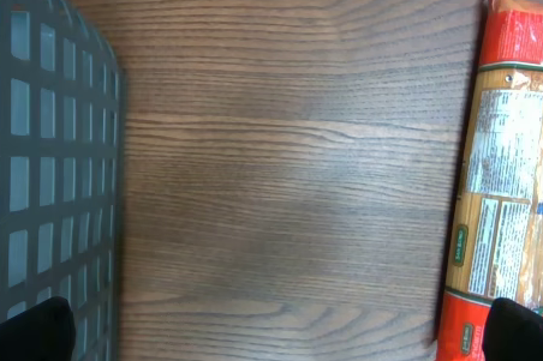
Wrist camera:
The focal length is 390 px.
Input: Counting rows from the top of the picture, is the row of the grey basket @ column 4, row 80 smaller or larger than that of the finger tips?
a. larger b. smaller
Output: b
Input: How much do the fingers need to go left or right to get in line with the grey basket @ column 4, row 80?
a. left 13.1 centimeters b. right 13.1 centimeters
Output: a
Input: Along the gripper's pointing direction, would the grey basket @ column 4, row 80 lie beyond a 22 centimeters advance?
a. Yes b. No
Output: b
